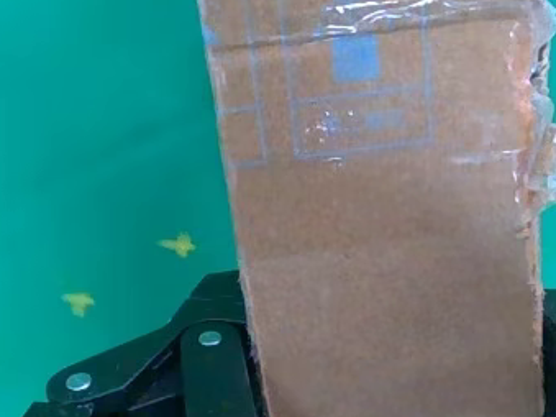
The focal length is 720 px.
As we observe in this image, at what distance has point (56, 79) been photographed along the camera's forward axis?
0.348 meters

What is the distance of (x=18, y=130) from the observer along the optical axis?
352 mm

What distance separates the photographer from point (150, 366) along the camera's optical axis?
0.121 metres

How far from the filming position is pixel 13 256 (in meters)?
0.370

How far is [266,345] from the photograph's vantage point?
12.3 cm

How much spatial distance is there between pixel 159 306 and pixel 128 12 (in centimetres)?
15.3

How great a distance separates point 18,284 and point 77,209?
51mm

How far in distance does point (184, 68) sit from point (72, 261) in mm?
116

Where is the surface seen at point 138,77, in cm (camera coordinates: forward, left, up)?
(35.2, 6.6, 6.3)

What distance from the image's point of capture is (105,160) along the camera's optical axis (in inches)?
14.26

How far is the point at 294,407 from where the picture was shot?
126 mm

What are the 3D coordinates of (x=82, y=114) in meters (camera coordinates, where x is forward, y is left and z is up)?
(0.354, 0.094, 0.045)

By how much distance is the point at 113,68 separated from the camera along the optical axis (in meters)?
0.349

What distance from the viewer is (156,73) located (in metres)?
0.352

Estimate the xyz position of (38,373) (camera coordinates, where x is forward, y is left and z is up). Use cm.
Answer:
(39.1, 12.9, -9.0)
